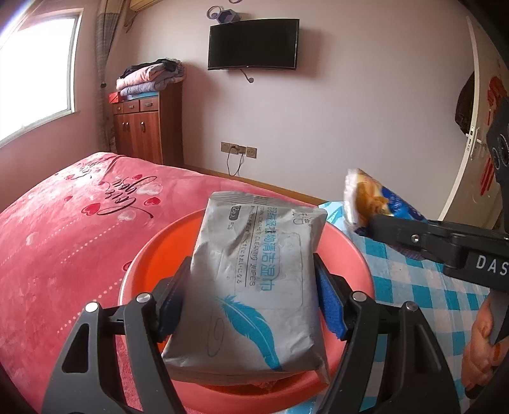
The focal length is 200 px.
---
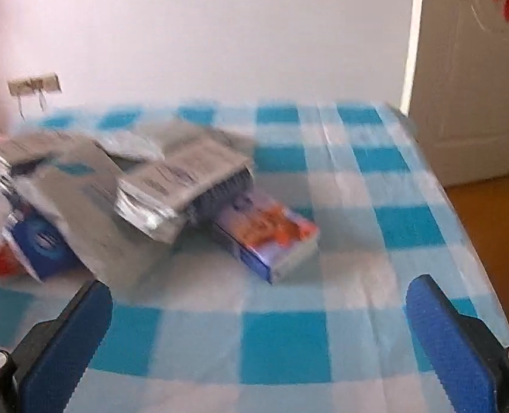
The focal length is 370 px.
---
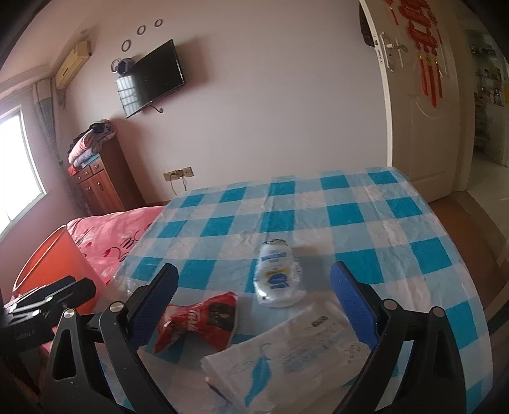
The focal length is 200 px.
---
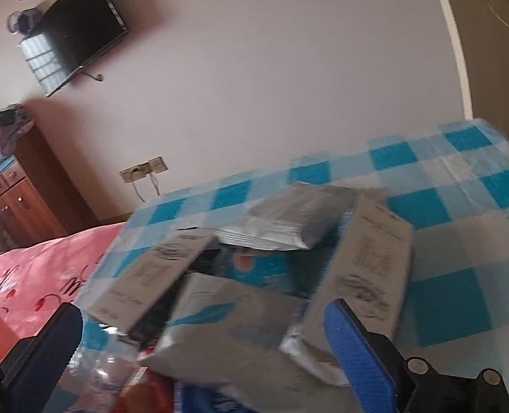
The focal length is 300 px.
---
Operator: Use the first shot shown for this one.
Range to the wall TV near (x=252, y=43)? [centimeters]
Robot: 105.5 cm.
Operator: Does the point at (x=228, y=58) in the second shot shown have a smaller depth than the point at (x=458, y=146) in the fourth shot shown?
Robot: No.
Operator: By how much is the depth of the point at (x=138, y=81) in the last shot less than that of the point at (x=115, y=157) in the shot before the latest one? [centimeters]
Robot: 22.3 cm.
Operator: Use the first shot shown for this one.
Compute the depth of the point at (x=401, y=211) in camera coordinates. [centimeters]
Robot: 10.6 cm.
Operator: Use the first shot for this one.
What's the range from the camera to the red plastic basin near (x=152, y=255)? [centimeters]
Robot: 16.8 cm.
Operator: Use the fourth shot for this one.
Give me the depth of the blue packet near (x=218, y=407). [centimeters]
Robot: 15.6 cm.
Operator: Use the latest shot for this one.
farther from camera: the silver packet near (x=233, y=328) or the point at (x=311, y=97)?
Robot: The point at (x=311, y=97).
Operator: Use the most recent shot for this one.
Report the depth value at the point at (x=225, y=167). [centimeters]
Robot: 161.6 cm.
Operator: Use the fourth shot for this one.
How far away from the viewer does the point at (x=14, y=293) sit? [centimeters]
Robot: 66.3 cm.
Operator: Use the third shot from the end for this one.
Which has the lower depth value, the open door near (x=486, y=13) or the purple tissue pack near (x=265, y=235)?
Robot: The purple tissue pack.
